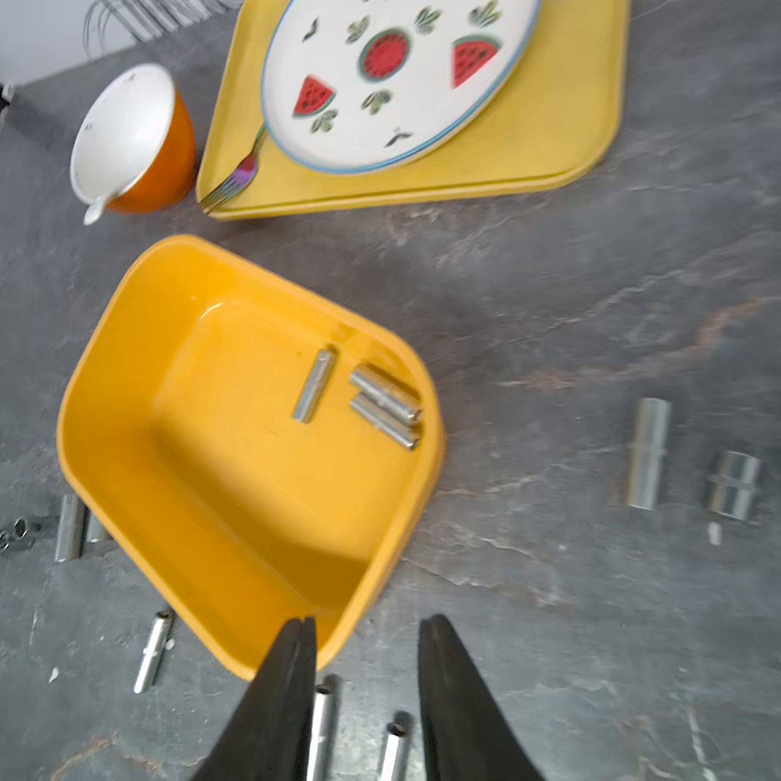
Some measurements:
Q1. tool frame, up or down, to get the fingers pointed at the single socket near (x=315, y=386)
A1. down

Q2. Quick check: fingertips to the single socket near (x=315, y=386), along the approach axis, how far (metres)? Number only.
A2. 0.186

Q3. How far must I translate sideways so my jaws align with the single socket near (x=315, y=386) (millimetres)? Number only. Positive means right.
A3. -34

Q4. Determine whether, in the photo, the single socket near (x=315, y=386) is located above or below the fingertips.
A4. above

